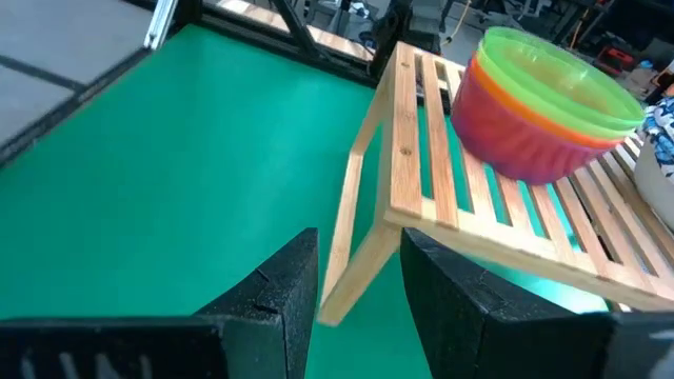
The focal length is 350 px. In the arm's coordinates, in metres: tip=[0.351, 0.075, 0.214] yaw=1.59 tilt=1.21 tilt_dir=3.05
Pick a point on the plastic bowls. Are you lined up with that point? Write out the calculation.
Plastic bowls: at (542, 105)
Where the gripper would land if it went straight down: below the picture
Offset right in the picture ≈ 0.115 m
Offset up in the picture ≈ 0.120 m
Picture right, in the arm's axes = (cos(yaw), sin(yaw)) = (cos(1.59), sin(1.59)) = (-0.019, 1.000)
Picture up, in the arm's axes = (-sin(yaw), cos(yaw)) = (-1.000, -0.019)
Move = offset right · picture right + offset up · picture up = 0.115 · (-0.019, 1.000) + 0.120 · (-1.000, -0.019) = (-0.122, 0.113) m
New position = tip + move = (0.351, 0.075) + (-0.122, 0.113) = (0.229, 0.188) m
Distance to move = √((-0.122)² + 0.113²) = 0.166 m
Lined up (within 0.02 m)? 0.166 ≥ 0.02, so no
